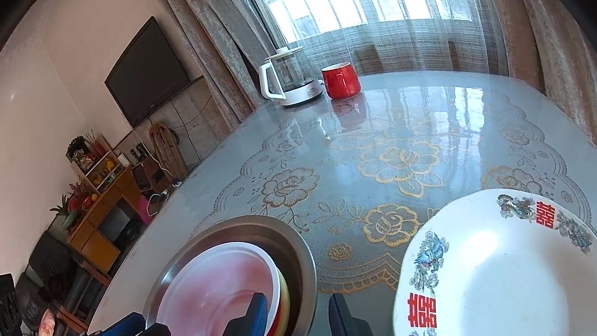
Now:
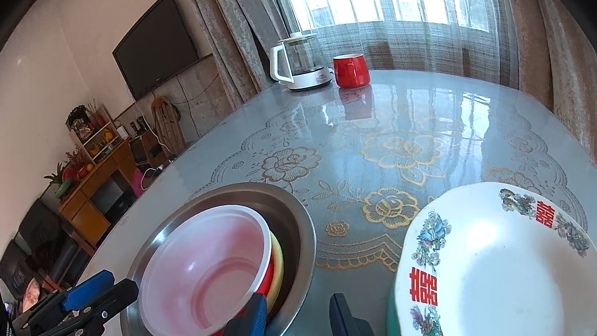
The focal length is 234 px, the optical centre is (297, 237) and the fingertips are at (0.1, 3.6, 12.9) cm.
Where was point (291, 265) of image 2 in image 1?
[296, 296]
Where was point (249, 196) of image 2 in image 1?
[250, 229]
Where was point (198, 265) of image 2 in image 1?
[209, 300]
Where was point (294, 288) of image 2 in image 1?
[300, 319]
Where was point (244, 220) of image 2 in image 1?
[247, 255]
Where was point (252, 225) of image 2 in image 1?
[256, 259]
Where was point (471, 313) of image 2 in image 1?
[473, 328]
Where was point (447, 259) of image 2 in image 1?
[446, 278]
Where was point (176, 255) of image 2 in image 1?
[187, 293]
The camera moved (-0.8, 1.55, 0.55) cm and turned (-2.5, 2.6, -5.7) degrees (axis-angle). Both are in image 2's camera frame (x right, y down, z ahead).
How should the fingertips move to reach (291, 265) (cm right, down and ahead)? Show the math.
In image 1: (296, 296)
Lens distortion: too large to triangulate
Estimated depth ≈ 15.5 cm
Right of the camera = (x - centre x) × depth / focal length = (291 - 297) × 15.5 / 234 = -0.4 cm
Down from the camera = (y - centre y) × depth / focal length = (265 - 237) × 15.5 / 234 = 1.9 cm
Offset = (right, down, depth) - fingertips = (-0.4, 1.9, 15.5) - (0.1, 3.6, 12.9) = (-0.5, -1.7, 2.6) cm
Would the fingertips close on that exact spot? no
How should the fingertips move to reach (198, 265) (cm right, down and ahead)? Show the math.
In image 1: (209, 300)
Lens distortion: too large to triangulate
Estimated depth ≈ 19.5 cm
Right of the camera ≈ -8.9 cm
Down from the camera ≈ 2.4 cm
Offset = (right, down, depth) - fingertips = (-8.9, 2.4, 19.5) - (0.1, 3.6, 12.9) = (-9.0, -1.2, 6.6) cm
Would the fingertips close on that exact spot? no
